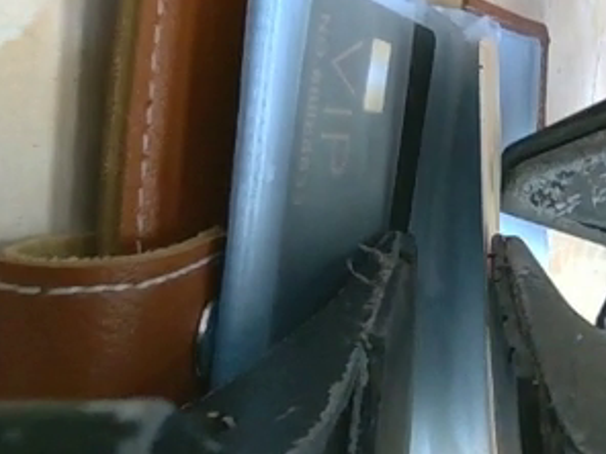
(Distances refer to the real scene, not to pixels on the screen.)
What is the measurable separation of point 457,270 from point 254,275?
0.195ft

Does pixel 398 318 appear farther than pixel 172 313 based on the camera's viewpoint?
Yes

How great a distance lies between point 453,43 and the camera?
0.154m

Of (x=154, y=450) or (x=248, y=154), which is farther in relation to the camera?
(x=248, y=154)

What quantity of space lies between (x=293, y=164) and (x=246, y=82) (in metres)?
0.014

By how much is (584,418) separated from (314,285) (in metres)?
0.054

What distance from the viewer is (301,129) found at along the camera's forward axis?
0.114 meters

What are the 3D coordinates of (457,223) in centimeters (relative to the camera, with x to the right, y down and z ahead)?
(2.8, -0.1, 15.9)

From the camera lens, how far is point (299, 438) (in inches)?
2.85

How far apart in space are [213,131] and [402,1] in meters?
0.043

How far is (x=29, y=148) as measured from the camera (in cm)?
9.6

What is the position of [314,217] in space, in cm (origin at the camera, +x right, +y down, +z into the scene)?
(0.2, -0.1, 12.0)

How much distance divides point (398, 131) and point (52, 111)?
59 millimetres

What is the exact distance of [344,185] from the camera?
0.127 m

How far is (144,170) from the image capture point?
10.0 centimetres

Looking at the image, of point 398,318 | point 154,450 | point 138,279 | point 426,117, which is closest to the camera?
point 154,450

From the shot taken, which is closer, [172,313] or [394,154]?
[172,313]

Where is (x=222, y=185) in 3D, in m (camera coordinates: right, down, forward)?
(-0.009, -0.005, 0.111)

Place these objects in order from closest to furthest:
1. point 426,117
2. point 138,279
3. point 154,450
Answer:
point 154,450 < point 138,279 < point 426,117

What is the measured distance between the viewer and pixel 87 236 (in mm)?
103

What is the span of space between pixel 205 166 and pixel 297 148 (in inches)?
0.50

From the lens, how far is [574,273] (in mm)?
316

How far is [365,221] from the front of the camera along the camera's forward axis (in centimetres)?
13.4
